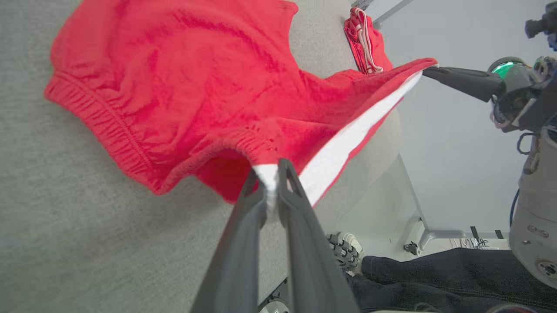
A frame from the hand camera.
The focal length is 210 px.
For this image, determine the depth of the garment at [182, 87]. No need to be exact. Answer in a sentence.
The z-distance from the camera to the garment at [182, 87] is 182 millimeters.

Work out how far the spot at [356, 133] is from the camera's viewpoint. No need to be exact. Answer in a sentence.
The distance from the camera to the spot at [356, 133] is 141 millimeters.

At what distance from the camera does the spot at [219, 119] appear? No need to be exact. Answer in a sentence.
The photo places the spot at [219, 119] at a depth of 200 millimeters.

